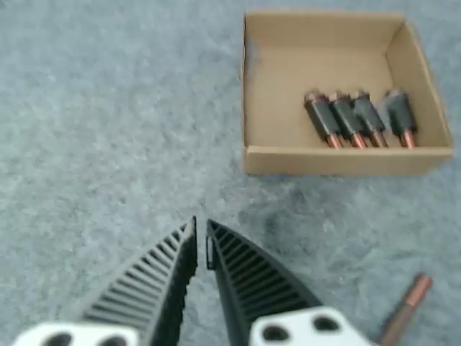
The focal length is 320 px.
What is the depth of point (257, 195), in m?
0.246
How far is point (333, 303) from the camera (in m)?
0.212
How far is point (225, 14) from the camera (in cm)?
31.5
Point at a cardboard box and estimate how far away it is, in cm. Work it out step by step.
Location: (346, 161)
Opposite edges: (242, 92), (436, 92)
Apparent size = 436 - 242 = 194 px
Actual size: about 15.2 cm
Depth = focal length * actual size / apparent size = 320 * 15.2 / 194 = 25.1 cm
